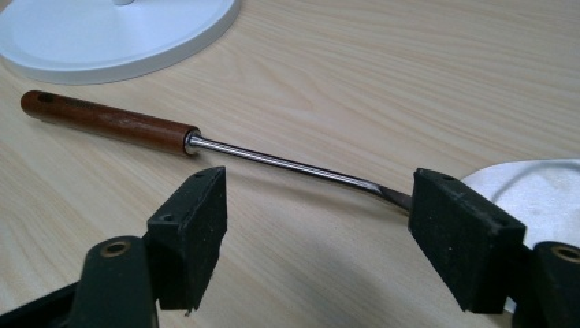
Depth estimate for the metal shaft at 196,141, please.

That's 16.3 cm.

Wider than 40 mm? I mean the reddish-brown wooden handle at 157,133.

No.

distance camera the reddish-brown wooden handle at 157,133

Roughly 16.2 cm from the viewpoint.

